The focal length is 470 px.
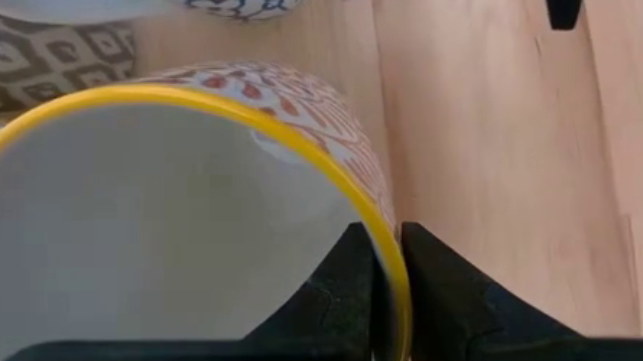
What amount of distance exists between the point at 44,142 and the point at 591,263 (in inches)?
11.59

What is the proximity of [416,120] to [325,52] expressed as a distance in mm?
147

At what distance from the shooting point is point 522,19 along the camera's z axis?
0.302m

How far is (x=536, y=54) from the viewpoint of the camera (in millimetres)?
297

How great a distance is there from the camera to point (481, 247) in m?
0.307

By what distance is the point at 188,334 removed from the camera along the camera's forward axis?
0.129 m

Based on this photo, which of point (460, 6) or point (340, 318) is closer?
point (340, 318)

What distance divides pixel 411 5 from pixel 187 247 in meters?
0.264

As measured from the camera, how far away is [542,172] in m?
0.293

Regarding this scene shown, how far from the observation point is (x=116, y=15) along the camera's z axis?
18.3cm

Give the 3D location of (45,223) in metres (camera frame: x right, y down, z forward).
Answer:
(-0.062, 0.010, 0.110)

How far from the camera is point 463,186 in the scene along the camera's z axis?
313 millimetres

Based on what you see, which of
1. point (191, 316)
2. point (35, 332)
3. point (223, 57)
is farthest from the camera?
point (223, 57)

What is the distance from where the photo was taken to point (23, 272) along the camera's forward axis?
0.108 meters

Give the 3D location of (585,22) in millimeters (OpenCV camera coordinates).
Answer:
(170, -101, 286)

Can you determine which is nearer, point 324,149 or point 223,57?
point 324,149

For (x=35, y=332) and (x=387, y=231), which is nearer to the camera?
(x=387, y=231)

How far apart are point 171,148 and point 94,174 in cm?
2.1

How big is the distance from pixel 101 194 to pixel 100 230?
0.034 feet

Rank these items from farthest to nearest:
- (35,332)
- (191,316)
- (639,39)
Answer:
1. (639,39)
2. (191,316)
3. (35,332)

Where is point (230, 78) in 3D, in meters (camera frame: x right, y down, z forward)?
(-0.018, -0.021, 0.096)

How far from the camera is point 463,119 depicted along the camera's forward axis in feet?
1.034

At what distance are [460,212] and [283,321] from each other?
26.8 centimetres
